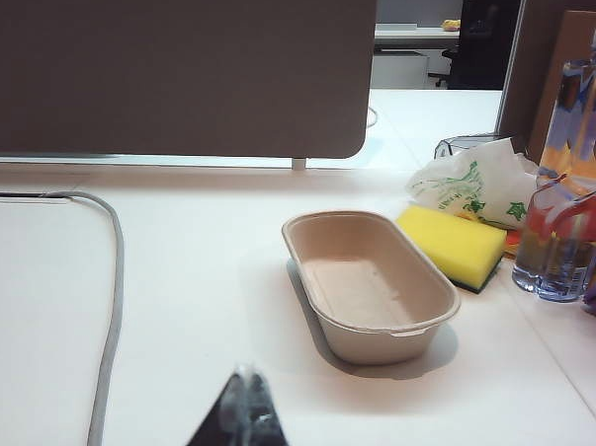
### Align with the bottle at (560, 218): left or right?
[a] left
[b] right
[b] right

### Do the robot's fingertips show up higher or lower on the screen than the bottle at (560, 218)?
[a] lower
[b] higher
[a] lower

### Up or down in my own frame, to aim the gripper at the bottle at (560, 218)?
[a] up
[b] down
[b] down

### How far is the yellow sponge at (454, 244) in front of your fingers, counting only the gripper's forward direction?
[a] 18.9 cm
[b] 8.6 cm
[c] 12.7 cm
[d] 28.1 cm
[d] 28.1 cm

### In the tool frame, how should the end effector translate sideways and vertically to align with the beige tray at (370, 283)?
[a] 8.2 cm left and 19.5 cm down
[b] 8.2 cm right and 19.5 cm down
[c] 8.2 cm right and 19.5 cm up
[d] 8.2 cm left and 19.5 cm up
[b] 8.2 cm right and 19.5 cm down

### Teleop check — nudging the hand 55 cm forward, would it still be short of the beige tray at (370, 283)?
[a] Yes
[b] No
[b] No

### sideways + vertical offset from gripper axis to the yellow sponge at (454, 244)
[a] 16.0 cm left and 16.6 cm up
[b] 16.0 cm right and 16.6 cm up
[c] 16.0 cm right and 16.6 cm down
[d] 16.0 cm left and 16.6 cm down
[c] 16.0 cm right and 16.6 cm down

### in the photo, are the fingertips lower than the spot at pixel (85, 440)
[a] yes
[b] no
[b] no

